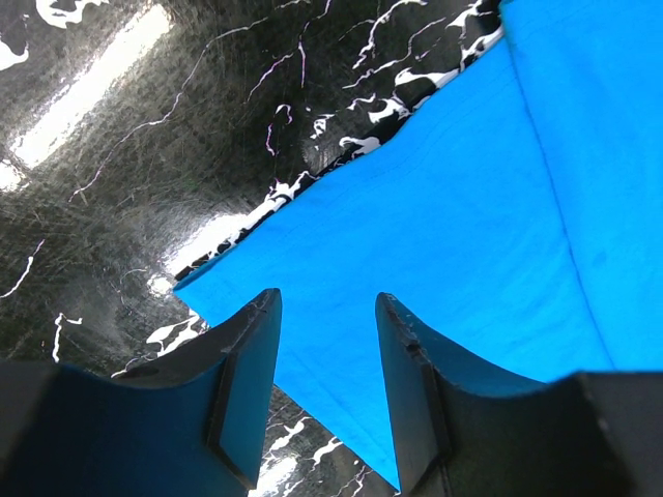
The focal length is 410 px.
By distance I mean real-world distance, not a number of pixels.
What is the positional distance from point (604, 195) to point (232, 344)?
23.6 cm

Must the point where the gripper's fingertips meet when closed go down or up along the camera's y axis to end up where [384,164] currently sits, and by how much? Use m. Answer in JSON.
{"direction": "up", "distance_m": 0.062}

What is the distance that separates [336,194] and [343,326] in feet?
0.27

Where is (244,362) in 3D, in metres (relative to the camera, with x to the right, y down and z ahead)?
(-0.021, 0.027, 0.097)

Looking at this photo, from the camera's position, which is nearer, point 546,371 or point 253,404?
point 253,404

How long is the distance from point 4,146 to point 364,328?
190 millimetres

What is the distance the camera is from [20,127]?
0.16 metres

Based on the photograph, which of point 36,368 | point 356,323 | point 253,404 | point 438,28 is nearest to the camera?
point 36,368

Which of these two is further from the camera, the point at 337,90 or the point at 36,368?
the point at 337,90

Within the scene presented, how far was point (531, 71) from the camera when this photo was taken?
19.2 centimetres

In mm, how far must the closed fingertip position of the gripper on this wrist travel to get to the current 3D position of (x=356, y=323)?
92

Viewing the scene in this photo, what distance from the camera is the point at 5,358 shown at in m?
0.20

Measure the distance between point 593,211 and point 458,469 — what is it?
227 millimetres

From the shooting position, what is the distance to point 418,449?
0.08 meters

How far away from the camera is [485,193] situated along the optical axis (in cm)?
21.7

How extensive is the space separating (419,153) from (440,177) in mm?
20

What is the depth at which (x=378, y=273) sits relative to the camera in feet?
0.74

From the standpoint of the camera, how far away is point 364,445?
285 millimetres

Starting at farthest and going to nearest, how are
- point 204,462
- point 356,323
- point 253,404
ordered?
1. point 356,323
2. point 253,404
3. point 204,462

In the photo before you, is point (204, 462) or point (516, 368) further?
point (516, 368)

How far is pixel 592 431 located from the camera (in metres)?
0.03

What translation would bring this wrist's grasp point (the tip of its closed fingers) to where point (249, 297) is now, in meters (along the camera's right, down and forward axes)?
(-0.042, 0.004, 0.062)

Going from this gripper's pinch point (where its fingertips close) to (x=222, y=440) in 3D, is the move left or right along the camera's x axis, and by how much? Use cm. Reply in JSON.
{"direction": "left", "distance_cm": 2.0}

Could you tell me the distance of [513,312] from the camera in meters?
0.26

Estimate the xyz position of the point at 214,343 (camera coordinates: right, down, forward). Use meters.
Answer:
(-0.028, 0.021, 0.094)

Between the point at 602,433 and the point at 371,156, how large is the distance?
0.17 meters

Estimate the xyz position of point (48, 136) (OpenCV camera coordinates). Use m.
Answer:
(-0.115, -0.047, 0.161)
